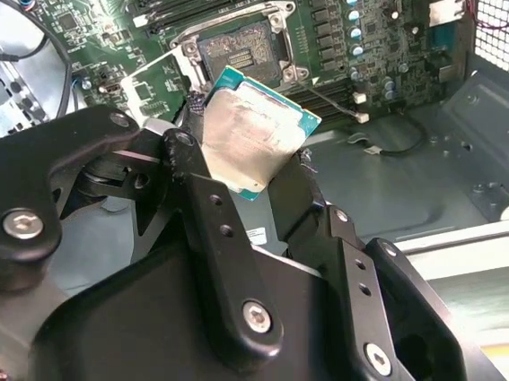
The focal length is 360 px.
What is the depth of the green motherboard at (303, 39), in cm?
28.5
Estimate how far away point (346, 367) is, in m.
0.07
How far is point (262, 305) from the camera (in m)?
0.07
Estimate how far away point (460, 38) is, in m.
0.26
